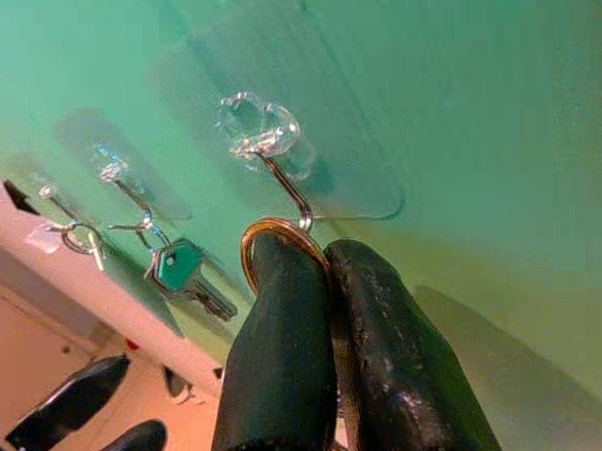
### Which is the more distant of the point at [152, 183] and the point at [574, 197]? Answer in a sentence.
Of the point at [152, 183] and the point at [574, 197], the more remote from the camera is the point at [152, 183].

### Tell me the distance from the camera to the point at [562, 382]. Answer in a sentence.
The point at [562, 382] is at a depth of 11.5cm.

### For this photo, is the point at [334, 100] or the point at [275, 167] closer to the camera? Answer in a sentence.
Checking the point at [334, 100] against the point at [275, 167], the one with less depth is the point at [334, 100].

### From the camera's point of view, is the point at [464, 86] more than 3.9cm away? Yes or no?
yes

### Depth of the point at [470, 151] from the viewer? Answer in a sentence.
The point at [470, 151] sits 7.2cm from the camera.

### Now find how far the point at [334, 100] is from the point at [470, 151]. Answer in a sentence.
The point at [470, 151] and the point at [334, 100] are 2.6cm apart.

